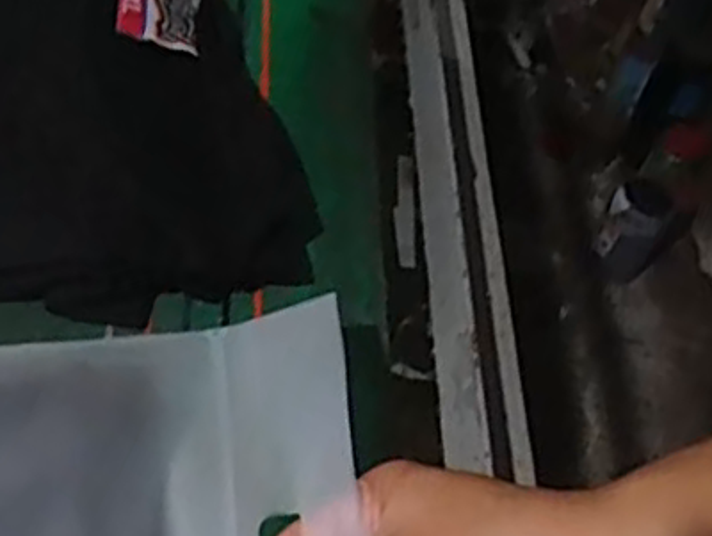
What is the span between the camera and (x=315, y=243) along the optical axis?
0.458m

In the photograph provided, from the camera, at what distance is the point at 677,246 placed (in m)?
1.876

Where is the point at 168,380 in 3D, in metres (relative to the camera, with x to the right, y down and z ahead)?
(-0.073, 0.043, 0.379)

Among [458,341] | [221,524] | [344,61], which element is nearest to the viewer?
[221,524]

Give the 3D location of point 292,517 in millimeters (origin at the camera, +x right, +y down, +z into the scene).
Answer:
(-22, 86, 342)

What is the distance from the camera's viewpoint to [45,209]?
0.386m

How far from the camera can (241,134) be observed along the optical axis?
461mm

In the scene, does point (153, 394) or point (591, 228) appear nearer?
point (153, 394)

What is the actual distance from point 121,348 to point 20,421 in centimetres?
5.2

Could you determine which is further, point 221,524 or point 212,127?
point 212,127

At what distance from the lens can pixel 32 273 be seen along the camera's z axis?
387 millimetres

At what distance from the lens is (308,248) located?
0.454 m

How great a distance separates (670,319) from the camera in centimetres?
170.2

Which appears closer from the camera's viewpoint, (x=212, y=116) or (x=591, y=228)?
(x=212, y=116)

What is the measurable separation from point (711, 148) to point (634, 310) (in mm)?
325

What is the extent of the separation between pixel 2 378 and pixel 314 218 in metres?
0.165

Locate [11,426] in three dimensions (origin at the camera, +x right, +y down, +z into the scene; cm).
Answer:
(-12.5, 5.8, 34.9)

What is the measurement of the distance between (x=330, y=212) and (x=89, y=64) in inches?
5.11

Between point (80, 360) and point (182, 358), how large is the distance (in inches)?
1.57

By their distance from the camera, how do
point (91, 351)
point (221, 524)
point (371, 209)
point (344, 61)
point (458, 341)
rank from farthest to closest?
point (344, 61) > point (371, 209) > point (458, 341) > point (91, 351) > point (221, 524)

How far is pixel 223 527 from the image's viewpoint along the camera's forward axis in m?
0.340

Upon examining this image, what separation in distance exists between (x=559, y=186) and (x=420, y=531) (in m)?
1.574

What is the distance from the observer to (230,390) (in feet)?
1.248
